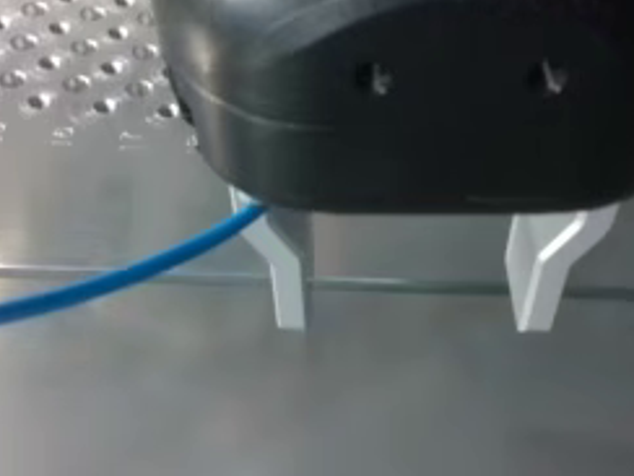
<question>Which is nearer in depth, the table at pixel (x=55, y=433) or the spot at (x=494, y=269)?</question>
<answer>table at pixel (x=55, y=433)</answer>
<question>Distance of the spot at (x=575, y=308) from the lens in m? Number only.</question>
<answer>0.227</answer>
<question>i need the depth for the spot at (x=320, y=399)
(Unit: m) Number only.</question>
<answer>0.198</answer>
